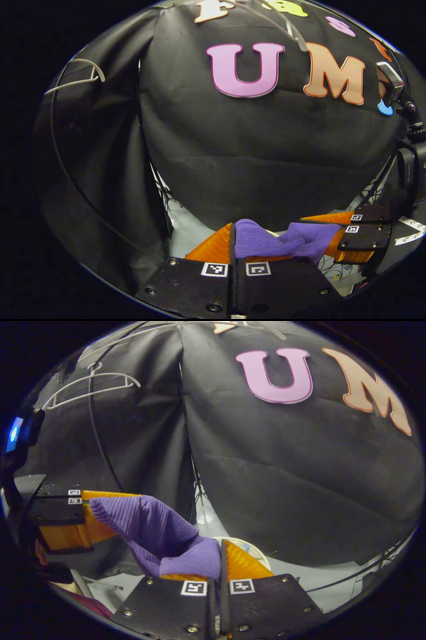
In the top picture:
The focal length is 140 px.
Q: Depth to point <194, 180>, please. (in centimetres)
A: approximately 71 centimetres
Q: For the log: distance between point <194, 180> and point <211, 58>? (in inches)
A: approximately 25 inches
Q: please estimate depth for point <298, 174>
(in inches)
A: approximately 22 inches
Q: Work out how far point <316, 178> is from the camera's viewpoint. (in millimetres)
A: approximately 551 millimetres
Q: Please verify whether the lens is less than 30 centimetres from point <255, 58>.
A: no
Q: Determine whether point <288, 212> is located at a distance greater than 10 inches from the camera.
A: yes
